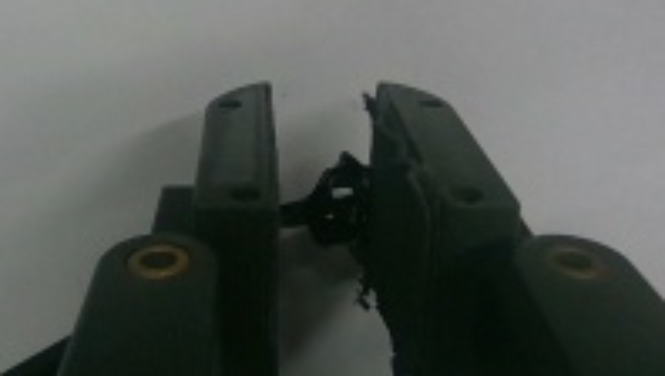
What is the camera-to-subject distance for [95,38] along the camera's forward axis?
0.120 metres

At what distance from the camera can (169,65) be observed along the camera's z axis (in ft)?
0.393

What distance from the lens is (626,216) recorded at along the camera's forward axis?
12.1 cm

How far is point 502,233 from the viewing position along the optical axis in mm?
75

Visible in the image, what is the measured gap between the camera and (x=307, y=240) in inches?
3.94

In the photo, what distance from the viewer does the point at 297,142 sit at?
0.115 metres

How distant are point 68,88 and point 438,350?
0.244 ft

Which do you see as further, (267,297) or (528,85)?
(528,85)

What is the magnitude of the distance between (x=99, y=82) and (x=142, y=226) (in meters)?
0.026

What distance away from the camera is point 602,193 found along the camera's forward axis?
0.122 metres

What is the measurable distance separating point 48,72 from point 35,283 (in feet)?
0.116

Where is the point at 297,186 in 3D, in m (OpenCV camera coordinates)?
(-0.005, 0.000, 0.103)

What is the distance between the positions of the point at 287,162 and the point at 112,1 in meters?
0.046

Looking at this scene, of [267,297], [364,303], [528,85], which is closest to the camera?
[267,297]

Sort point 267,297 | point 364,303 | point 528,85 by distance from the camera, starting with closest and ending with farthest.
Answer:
point 267,297 < point 364,303 < point 528,85

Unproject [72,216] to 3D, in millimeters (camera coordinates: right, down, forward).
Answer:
(-40, 4, 109)

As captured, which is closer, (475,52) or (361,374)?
(361,374)

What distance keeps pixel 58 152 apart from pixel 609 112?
0.299ft

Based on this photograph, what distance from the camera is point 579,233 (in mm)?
119

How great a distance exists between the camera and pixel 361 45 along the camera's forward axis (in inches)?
4.94

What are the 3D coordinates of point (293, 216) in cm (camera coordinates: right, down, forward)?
(-0.5, 0.4, 9.9)

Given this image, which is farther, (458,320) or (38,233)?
(38,233)

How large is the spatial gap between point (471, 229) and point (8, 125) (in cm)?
7.7
